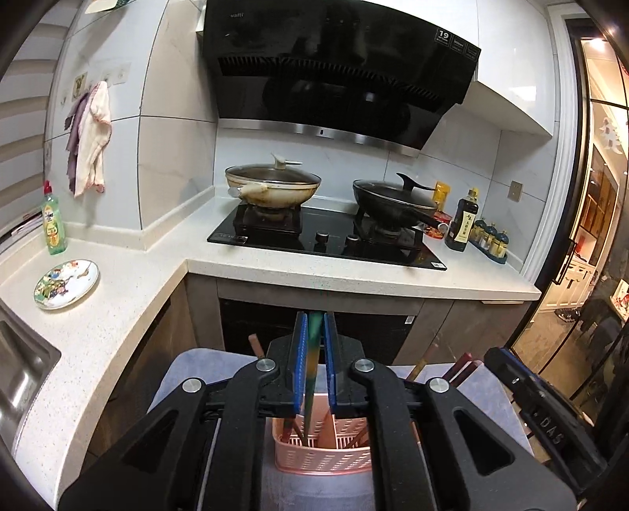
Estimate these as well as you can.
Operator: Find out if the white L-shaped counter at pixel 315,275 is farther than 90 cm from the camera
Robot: Nope.
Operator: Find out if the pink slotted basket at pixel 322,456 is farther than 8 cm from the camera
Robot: Yep.
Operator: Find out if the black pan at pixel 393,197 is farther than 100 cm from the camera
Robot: Nope.
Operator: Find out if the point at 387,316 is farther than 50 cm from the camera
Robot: Yep.
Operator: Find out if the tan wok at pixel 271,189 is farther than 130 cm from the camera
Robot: Nope.
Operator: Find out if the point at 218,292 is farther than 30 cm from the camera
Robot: Yep.
